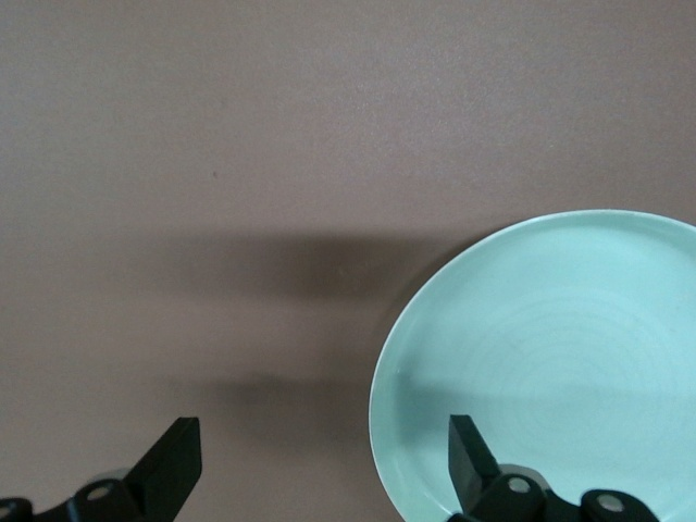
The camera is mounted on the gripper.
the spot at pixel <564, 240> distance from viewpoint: 18.0cm
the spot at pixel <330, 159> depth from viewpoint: 18.4cm
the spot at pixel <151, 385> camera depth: 21.2cm
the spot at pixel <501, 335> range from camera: 19.2cm
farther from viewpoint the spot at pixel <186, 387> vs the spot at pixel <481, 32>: The spot at pixel <186, 387>
